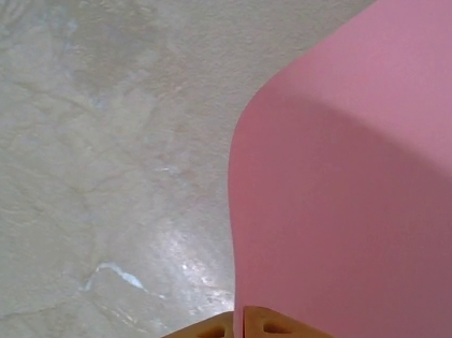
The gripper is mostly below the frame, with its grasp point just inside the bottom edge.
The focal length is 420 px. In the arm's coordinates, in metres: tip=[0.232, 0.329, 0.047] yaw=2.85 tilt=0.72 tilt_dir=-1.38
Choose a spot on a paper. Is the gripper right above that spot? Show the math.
Paper: at (418, 190)
Where the gripper would land: (290, 307)
Offset right in the image ≈ 0.037 m
Offset up in the image ≈ 0.033 m
Image right, in the arm's axes = (cos(yaw), sin(yaw)) = (cos(2.85), sin(2.85)) = (-0.958, 0.287)
Image up, in the arm's axes = (-sin(yaw), cos(yaw)) = (-0.287, -0.958)
Move = offset right · image right + offset up · image up = 0.037 · (-0.958, 0.287) + 0.033 · (-0.287, -0.958) = (-0.045, -0.021) m
New position = tip + move = (0.232, 0.329) + (-0.045, -0.021) = (0.187, 0.308) m
Length of the move = √((-0.045)² + (-0.021)²) = 0.050 m
Lined up (within 0.02 m)? 0.050 ≥ 0.02, so no
